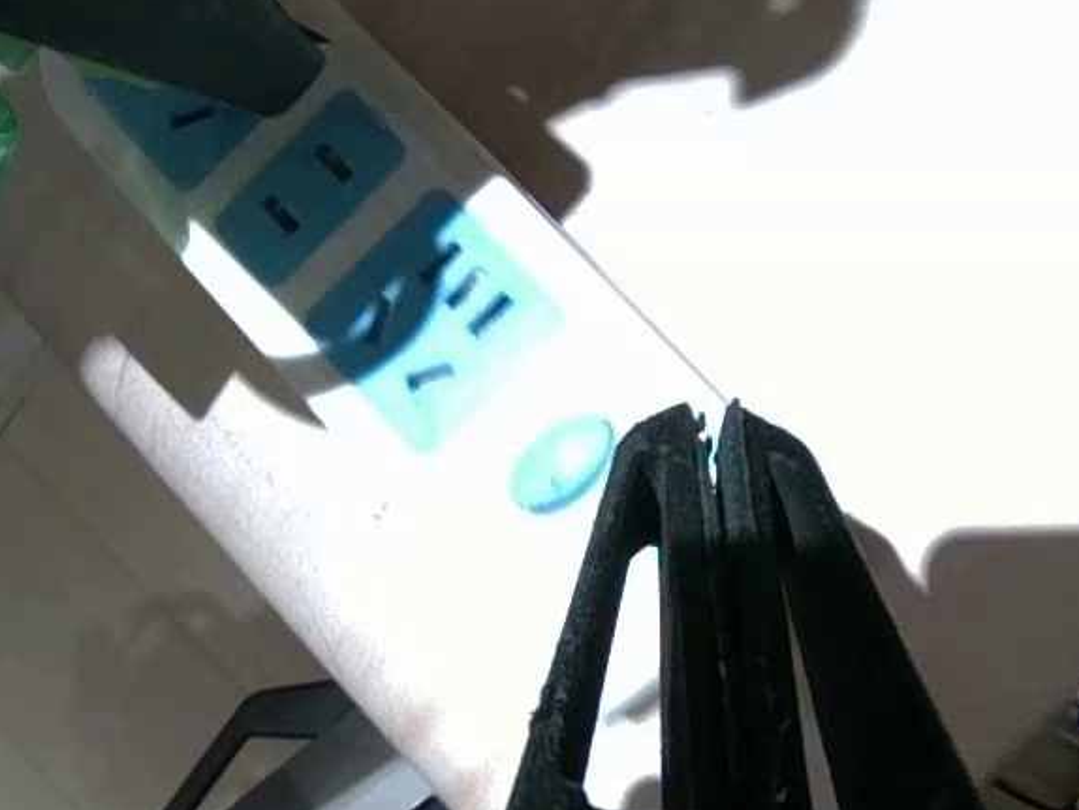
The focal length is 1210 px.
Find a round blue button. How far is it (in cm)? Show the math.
Location: (566, 455)
Opposite edges: (522, 506), (608, 419)
Span in pixels = √((608 − 522)² + (506 − 419)²) = 122 px
Actual span ≈ 1.9 cm
Depth = focal length × actual span ÷ span in pixels = 1210 × 1.9 ÷ 122 = 18.8 cm
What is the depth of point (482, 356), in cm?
19.5
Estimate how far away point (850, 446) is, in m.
0.213
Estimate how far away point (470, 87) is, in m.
0.242
